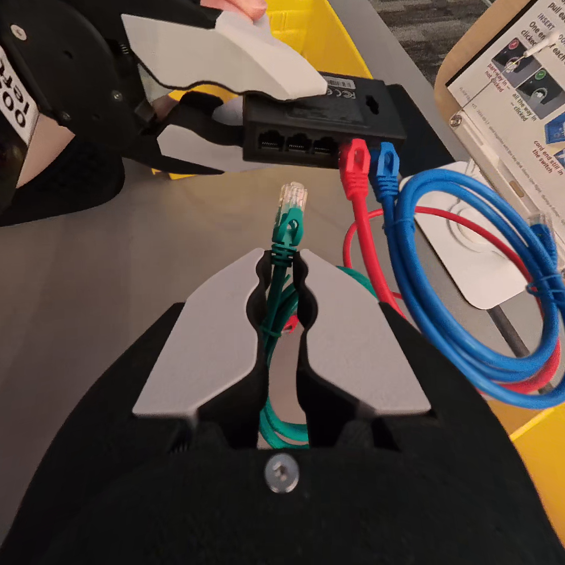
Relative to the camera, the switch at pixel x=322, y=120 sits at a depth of 5.5 in.
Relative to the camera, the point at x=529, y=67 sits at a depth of 10.5 in.
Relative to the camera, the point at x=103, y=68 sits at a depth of 5.4 in.
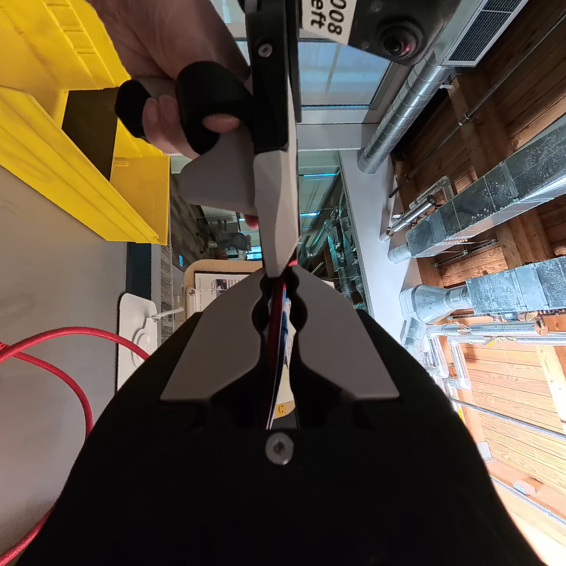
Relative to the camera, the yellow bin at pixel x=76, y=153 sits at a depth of 9.5 in.
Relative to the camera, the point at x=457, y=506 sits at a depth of 1.7 in.
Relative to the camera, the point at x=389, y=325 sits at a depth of 116.6 in.
